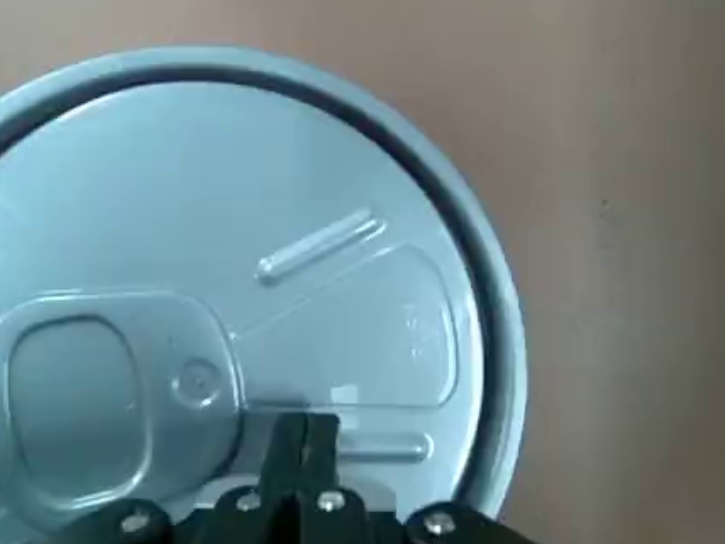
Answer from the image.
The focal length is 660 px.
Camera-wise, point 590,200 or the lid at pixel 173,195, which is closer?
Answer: I'd say the lid at pixel 173,195.
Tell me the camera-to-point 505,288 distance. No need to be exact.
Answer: Roughly 18 centimeters from the viewpoint.
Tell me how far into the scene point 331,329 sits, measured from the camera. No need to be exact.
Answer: Point 331,329 sits about 17 centimeters away.
